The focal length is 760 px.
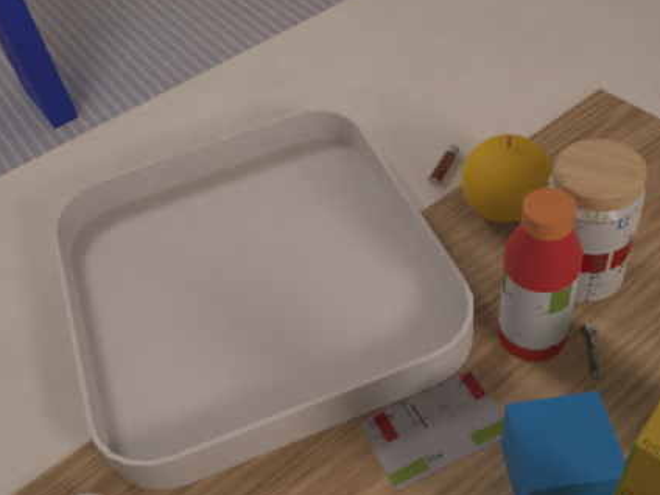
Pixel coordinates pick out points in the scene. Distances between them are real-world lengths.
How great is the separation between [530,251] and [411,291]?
0.441ft

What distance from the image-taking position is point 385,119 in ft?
2.35

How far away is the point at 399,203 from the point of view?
61.2 cm

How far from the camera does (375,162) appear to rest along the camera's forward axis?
0.64 meters

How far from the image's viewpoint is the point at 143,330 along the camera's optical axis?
576mm

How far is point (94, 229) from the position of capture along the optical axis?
65.7cm

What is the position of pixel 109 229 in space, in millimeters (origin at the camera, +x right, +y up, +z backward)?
(-191, 16, -655)

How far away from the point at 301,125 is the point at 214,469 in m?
0.33

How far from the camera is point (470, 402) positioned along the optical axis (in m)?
0.51

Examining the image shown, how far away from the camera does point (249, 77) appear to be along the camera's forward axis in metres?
0.79

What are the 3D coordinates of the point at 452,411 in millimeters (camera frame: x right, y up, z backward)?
(81, -108, -502)

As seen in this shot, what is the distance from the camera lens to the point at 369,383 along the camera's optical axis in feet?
1.59

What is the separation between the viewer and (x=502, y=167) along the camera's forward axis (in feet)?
1.85

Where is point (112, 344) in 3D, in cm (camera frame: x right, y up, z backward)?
(-16.5, -7.4, -57.0)

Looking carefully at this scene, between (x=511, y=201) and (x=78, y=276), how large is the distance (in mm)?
351
